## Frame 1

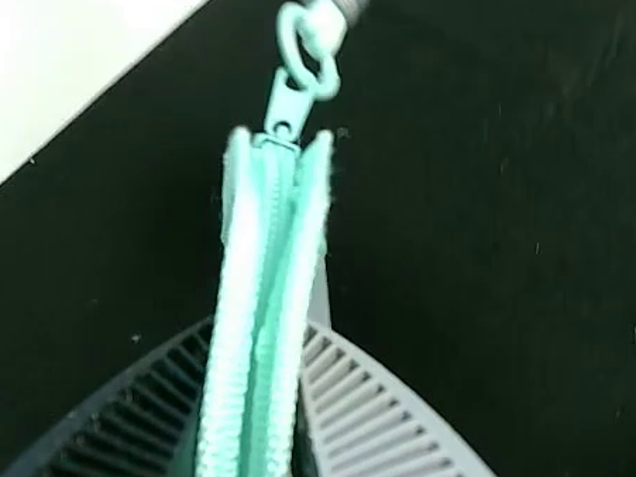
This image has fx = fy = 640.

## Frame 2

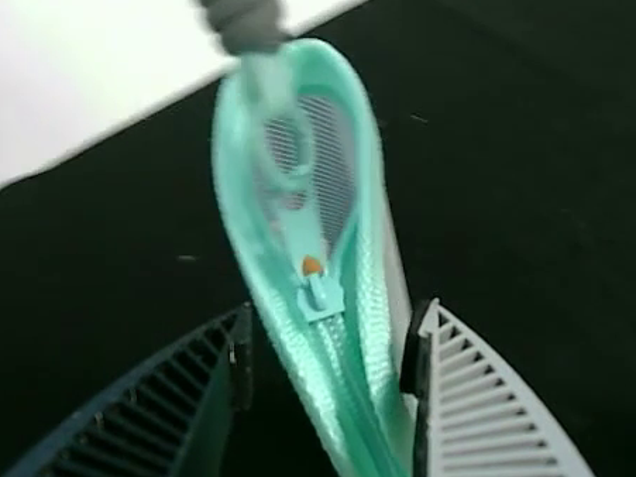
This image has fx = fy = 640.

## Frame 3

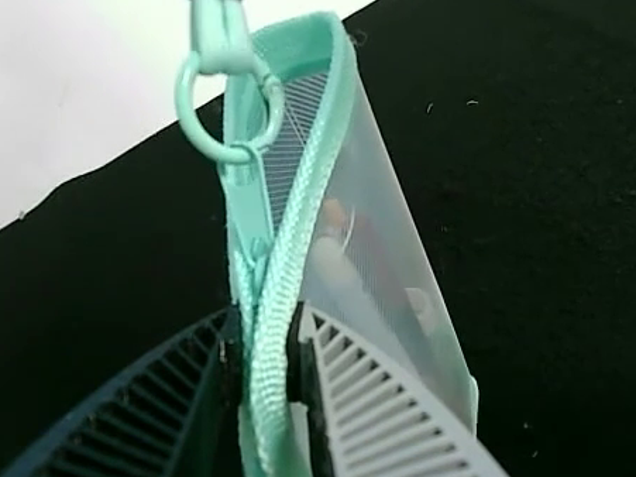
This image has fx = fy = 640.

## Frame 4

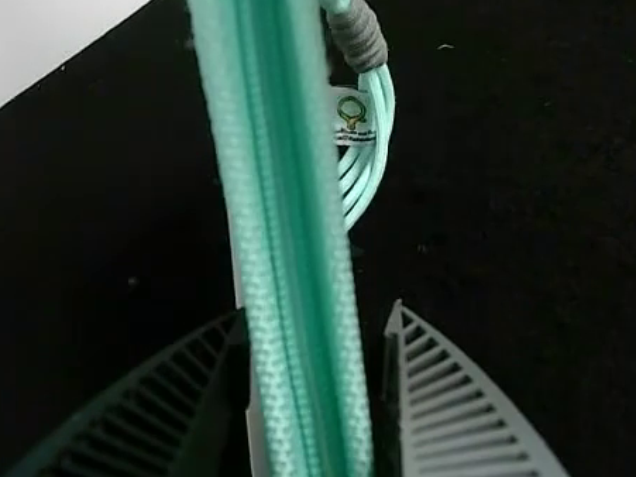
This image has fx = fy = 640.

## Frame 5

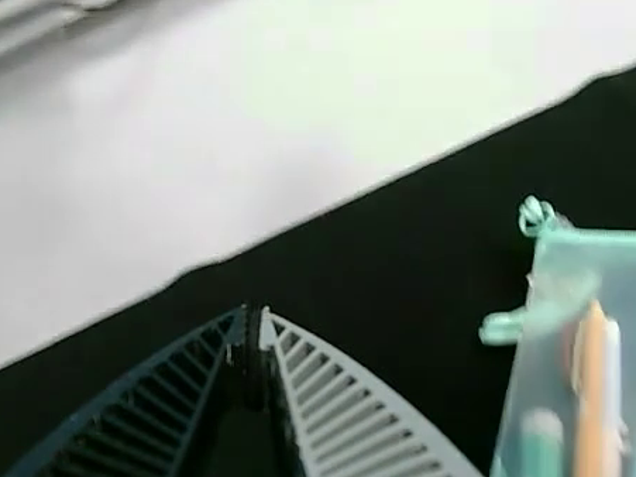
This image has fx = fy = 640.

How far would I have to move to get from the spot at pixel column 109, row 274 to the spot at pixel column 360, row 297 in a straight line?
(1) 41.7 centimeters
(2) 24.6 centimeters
2

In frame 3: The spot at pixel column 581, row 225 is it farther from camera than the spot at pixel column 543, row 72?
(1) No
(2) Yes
1

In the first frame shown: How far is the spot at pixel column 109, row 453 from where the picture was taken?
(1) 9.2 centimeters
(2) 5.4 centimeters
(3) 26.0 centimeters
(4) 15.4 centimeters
1

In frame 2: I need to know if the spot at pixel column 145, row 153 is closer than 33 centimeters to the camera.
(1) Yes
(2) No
2

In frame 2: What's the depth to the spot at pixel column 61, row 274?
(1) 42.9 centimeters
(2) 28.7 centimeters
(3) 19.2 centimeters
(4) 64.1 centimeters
1

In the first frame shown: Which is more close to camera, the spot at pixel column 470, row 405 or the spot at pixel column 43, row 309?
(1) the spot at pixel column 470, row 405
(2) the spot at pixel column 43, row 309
1

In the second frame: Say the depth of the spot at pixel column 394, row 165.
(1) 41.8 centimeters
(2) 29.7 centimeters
1

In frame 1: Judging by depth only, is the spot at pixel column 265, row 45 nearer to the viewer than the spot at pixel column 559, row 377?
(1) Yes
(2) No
2

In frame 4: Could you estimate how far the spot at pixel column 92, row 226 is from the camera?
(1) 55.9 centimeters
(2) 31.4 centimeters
2

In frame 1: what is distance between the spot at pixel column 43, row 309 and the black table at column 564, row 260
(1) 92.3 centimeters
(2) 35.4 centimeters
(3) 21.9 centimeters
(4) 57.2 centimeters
2

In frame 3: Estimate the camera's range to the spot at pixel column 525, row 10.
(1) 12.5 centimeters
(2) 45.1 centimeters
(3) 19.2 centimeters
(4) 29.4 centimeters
2

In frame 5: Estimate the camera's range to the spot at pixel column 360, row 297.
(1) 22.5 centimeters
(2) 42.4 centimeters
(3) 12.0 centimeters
2

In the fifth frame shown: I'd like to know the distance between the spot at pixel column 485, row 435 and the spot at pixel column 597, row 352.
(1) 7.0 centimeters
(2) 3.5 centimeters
1

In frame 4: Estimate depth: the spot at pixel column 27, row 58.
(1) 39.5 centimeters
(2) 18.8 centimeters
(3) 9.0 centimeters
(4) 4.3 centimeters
1

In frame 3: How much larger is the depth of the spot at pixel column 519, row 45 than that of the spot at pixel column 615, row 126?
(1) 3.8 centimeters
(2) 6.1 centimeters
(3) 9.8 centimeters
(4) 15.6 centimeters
2

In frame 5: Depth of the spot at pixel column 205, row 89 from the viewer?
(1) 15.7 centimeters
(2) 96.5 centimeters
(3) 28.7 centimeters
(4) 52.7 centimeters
4

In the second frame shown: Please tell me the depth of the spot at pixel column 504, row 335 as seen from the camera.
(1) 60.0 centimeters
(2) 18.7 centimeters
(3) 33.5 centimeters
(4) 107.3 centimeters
3

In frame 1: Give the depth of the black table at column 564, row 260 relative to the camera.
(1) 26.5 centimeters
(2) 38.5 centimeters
2

